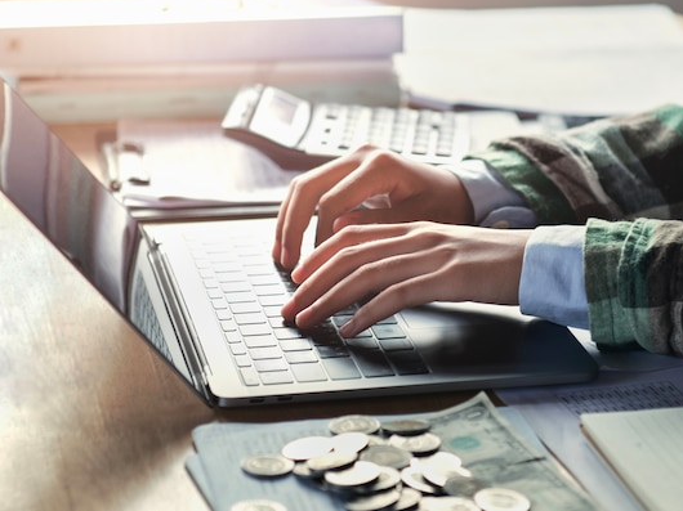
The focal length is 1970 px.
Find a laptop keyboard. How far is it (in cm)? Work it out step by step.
Location: (277, 339)
Edge pixels: (187, 241), (427, 372)
Span in the image = sqrt((427 - 187)**2 + (372 - 241)**2) = 273 px
Actual span ~ 15.6 cm
Distance = focal length * actual span / span in the image = 1970 * 15.6 / 273 = 112.6 cm
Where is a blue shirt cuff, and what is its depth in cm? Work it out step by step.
Location: (554, 276)
Edge pixels: (553, 225), (557, 322)
Span in the image = sqrt((557 - 553)**2 + (322 - 225)**2) = 97 px
Actual span ~ 5.6 cm
Distance = focal length * actual span / span in the image = 1970 * 5.6 / 97 = 113.7 cm
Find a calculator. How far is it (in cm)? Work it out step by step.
Location: (356, 128)
Edge pixels: (222, 122), (513, 133)
Span in the image = sqrt((513 - 222)**2 + (133 - 122)**2) = 291 px
Actual span ~ 22.2 cm
Distance = focal length * actual span / span in the image = 1970 * 22.2 / 291 = 150.3 cm
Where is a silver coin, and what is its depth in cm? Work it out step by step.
Location: (353, 475)
Edge pixels: (325, 482), (380, 470)
Span in the image = sqrt((380 - 325)**2 + (482 - 470)**2) = 56 px
Actual span ~ 2.8 cm
Distance = focal length * actual span / span in the image = 1970 * 2.8 / 56 = 98.5 cm
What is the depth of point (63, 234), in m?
1.022
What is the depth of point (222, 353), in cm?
109.8
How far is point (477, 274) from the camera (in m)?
1.143
